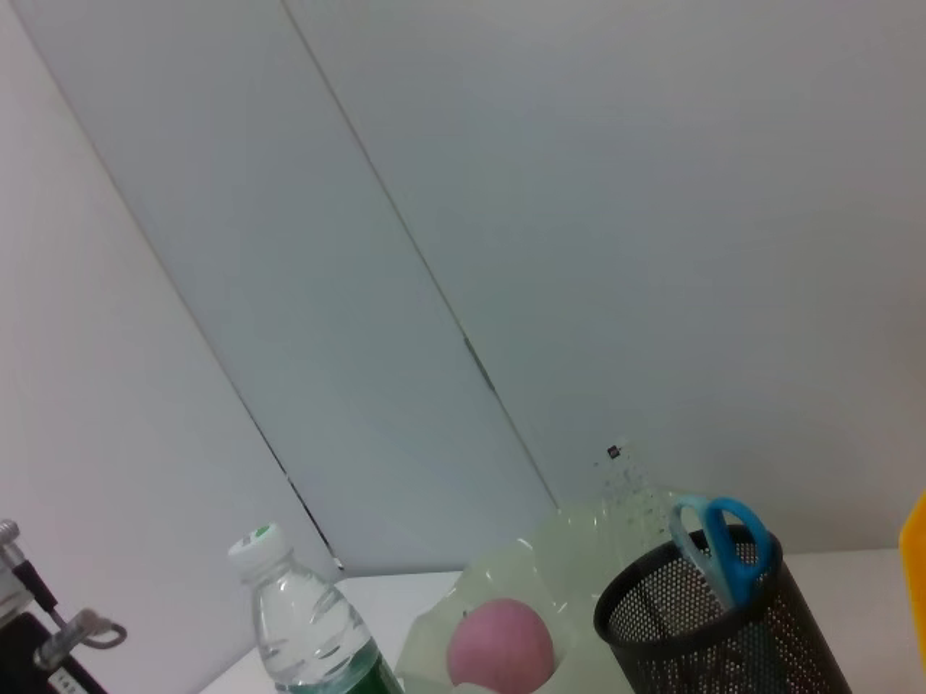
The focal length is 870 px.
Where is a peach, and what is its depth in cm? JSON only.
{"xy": [498, 645], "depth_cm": 52.6}
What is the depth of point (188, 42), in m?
0.737
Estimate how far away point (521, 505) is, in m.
0.718
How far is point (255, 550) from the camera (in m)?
0.491
